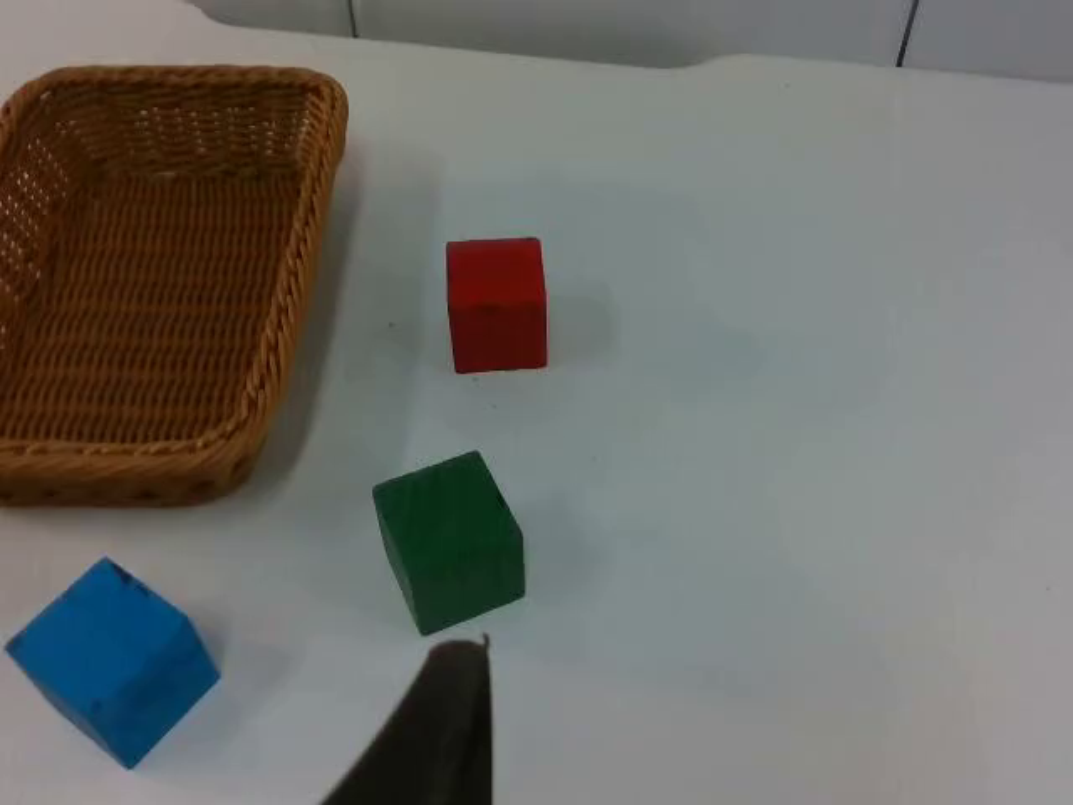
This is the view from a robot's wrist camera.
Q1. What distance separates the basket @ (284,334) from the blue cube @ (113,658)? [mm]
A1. Estimated: 159 mm.

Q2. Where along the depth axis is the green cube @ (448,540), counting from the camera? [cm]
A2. Looks like 40.9 cm.

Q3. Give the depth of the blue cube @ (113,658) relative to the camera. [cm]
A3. Looks like 38.0 cm.

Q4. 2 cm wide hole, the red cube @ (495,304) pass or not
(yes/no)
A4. No.

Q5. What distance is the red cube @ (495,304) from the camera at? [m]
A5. Around 0.497 m.

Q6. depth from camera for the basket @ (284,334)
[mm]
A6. Roughly 464 mm.

